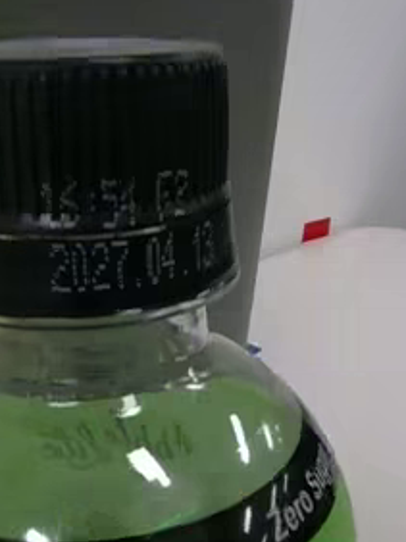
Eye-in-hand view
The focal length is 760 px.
Weighing the surface at column 116, row 33 against the surface at column 278, row 214 for camera distance, the nearer is the surface at column 116, row 33.
From the viewpoint of this photo, the surface at column 389, row 270 is 669 mm away.
The camera sees the surface at column 376, row 35 at a depth of 702 mm.
By my estimate, the surface at column 383, row 33 is 708 mm from the camera.
